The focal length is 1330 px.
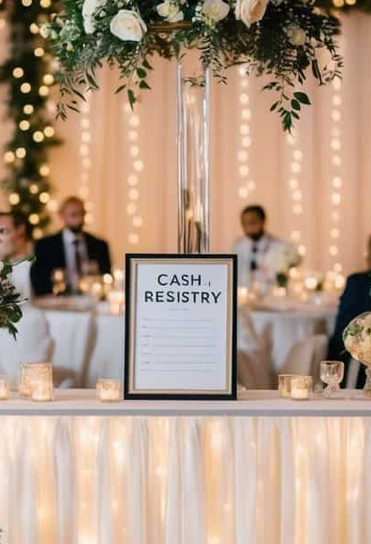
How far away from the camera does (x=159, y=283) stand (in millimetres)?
3928

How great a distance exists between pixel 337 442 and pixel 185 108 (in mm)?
1179

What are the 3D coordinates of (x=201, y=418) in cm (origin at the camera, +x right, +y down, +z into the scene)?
(5, 42, 380)

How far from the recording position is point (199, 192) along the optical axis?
4252 mm

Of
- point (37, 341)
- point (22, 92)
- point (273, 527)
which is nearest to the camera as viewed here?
point (273, 527)

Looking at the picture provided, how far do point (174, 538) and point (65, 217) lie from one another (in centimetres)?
608

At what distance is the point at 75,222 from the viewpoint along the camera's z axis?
9.70m

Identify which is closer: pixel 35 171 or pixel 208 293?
pixel 208 293

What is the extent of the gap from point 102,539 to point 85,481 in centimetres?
17

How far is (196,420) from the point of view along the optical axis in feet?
12.5

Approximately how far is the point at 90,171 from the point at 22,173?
0.58m

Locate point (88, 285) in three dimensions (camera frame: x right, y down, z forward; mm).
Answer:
(-605, 85, 8331)

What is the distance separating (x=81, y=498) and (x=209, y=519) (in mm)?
371

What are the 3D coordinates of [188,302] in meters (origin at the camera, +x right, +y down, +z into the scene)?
(0.01, 0.09, 3.92)

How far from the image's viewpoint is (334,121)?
34.7 ft

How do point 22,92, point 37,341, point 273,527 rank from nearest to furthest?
point 273,527 < point 37,341 < point 22,92

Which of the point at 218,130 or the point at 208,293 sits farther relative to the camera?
the point at 218,130

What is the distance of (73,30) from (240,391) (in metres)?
1.22

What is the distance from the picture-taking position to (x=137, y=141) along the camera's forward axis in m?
10.7

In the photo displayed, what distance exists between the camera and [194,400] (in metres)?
3.88

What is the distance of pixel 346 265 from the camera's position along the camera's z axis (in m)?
10.7

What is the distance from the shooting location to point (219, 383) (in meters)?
3.89

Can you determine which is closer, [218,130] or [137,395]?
[137,395]
